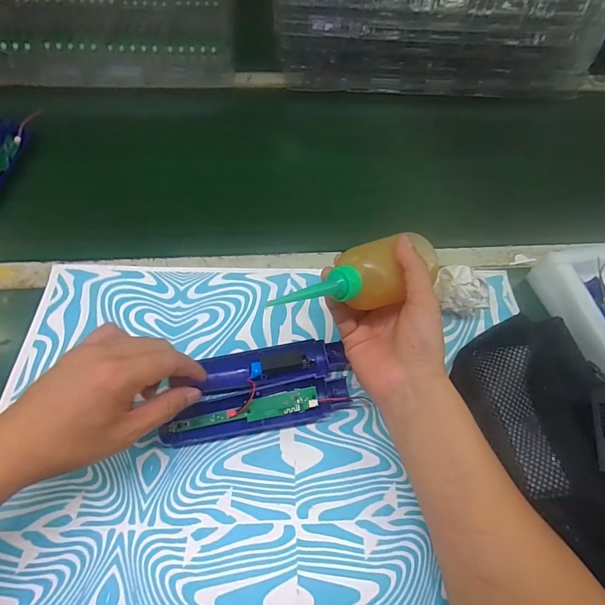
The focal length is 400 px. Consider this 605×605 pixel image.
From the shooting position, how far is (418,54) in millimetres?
698

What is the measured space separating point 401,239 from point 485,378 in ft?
0.512

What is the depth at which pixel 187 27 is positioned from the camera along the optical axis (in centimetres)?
74.7

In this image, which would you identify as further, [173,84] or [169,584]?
[173,84]

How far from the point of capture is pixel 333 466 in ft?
1.169

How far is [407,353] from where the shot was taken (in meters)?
0.324

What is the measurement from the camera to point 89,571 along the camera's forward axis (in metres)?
0.303

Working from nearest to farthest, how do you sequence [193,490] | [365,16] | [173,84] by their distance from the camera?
[193,490] < [365,16] < [173,84]

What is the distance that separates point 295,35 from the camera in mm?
645

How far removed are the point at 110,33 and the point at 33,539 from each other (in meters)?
0.786

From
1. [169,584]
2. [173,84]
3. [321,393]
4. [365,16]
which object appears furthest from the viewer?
[173,84]

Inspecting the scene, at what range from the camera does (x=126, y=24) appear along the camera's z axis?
729 millimetres

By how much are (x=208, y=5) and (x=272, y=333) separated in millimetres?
769

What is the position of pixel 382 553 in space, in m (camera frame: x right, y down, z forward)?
(0.065, 0.204, 0.322)

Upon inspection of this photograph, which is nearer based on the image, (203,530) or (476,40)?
(203,530)

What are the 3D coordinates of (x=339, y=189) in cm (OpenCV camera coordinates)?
(8.0, -24.6, 85.8)

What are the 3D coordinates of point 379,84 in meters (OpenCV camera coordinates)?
(0.139, -0.397, 0.720)

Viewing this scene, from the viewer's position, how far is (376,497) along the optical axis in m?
0.345

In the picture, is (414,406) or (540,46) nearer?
(414,406)

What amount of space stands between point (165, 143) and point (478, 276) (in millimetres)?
614

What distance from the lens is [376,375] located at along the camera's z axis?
339mm

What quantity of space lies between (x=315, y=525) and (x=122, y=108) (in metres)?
0.694

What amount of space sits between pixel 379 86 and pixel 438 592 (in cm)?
74.6
